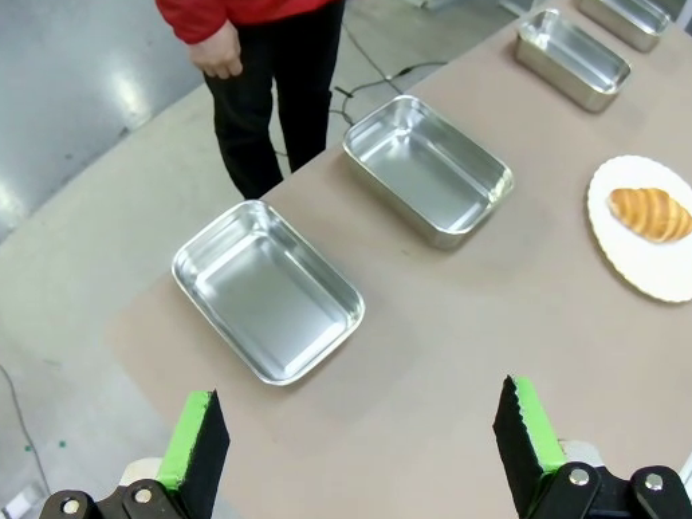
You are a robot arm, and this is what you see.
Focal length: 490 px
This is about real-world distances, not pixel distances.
Question: What is the distance between pixel column 416, row 39 and pixel column 28, row 307, measured point to point?
Answer: 1.926 m

Question: I need to know which is nearer the camera, pixel column 255, row 255 or pixel column 416, row 39.
Answer: Pixel column 255, row 255

Question: Distance of pixel column 522, row 126 from the lens?
Answer: 0.645 m

Question: What depth would a depth sensor at the camera report for pixel column 378, row 90?
Answer: 1.868 m

